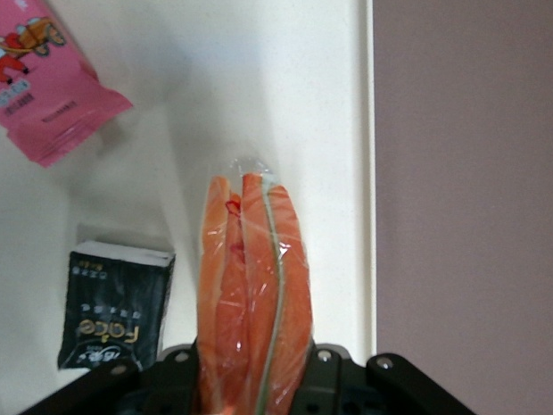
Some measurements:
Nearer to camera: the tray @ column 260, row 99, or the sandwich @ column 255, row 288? The sandwich.
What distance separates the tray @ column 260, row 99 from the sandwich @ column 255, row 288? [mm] 123 mm.
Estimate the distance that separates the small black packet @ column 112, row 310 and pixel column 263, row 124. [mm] 134 mm.
